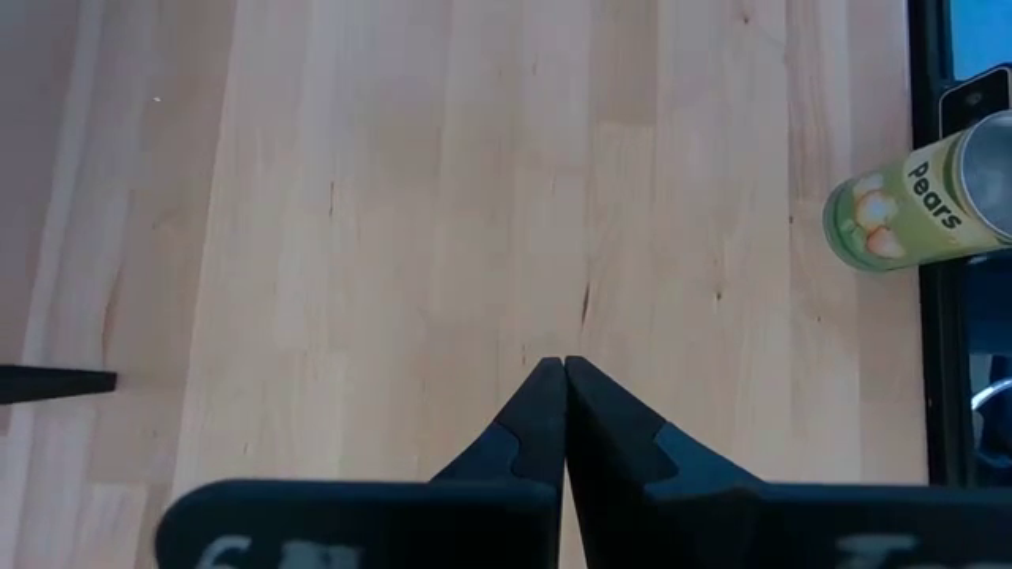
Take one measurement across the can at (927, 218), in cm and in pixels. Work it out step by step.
Actual span ≈ 6.4 cm
Opposite edges: (914, 150), (936, 260)
Apparent span = √((936 - 914)² + (260 - 150)²) = 112 px
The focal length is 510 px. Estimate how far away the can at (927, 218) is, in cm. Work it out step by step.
Distance from the camera = focal length · actual span / apparent span = 510 · 6.4 / 112 = 29.1 cm
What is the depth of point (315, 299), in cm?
31.6
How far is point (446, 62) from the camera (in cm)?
34.0
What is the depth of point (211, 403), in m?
0.304
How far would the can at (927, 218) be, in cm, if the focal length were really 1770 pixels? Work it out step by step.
Distance from the camera = focal length · actual span / apparent span = 1770 · 6.4 / 112 = 101.1 cm
